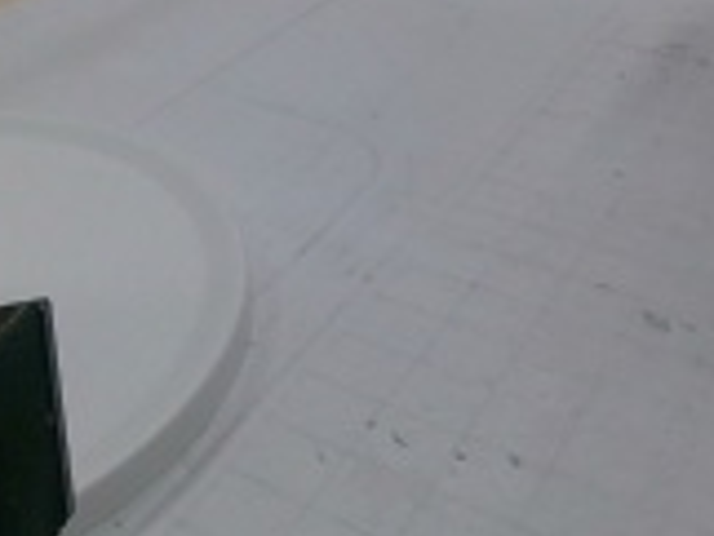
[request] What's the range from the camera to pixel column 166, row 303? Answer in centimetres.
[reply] It's roughly 27.6 centimetres from the lens.
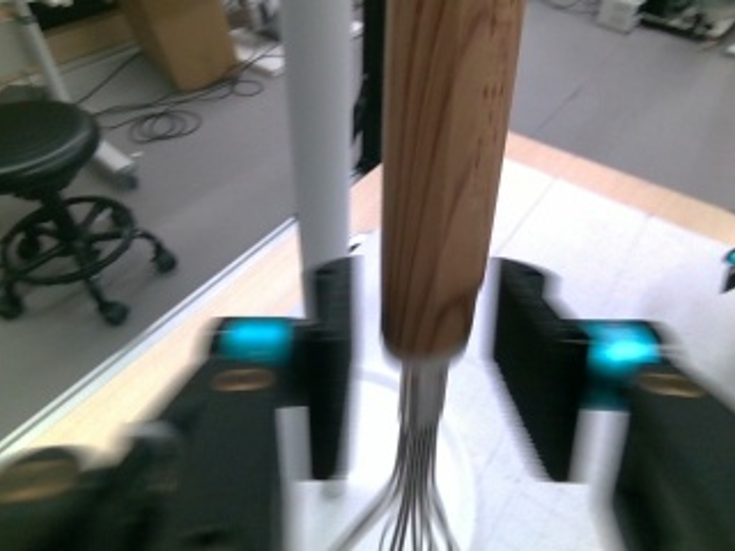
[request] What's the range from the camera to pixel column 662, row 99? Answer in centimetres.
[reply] It's roughly 221.3 centimetres from the lens.
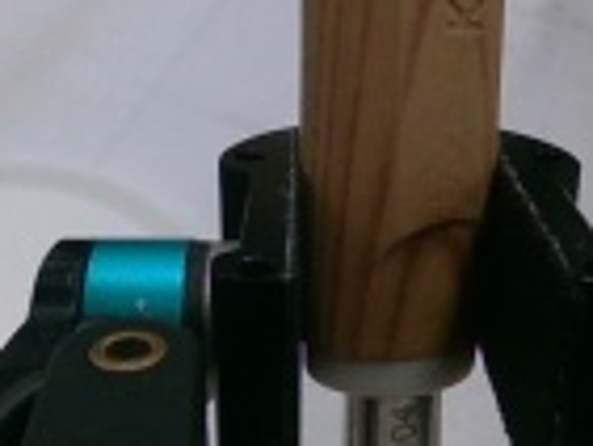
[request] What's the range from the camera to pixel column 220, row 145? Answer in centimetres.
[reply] It's roughly 41.9 centimetres from the lens.
